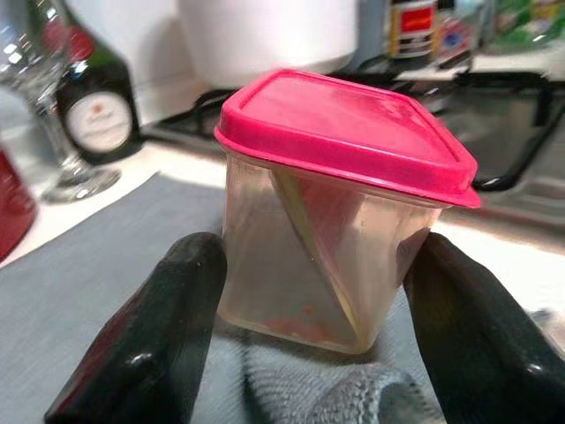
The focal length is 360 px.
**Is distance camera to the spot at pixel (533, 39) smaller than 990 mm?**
yes

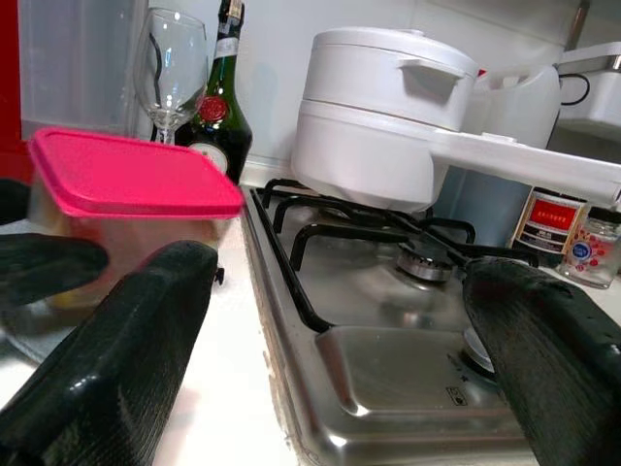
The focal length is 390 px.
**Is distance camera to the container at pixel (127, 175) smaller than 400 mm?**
yes

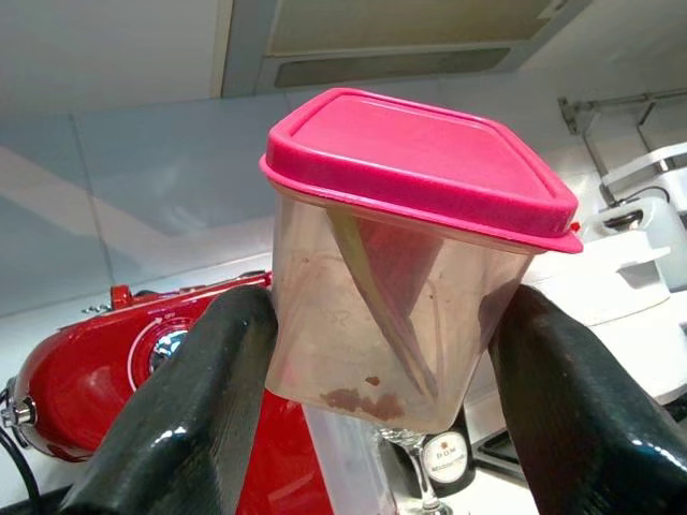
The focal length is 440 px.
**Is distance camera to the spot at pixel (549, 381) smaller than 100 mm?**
yes

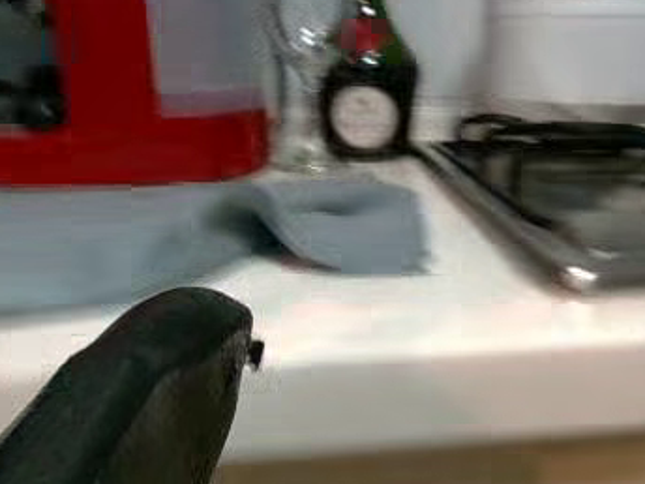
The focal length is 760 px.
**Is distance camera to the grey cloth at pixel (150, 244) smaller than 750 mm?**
yes

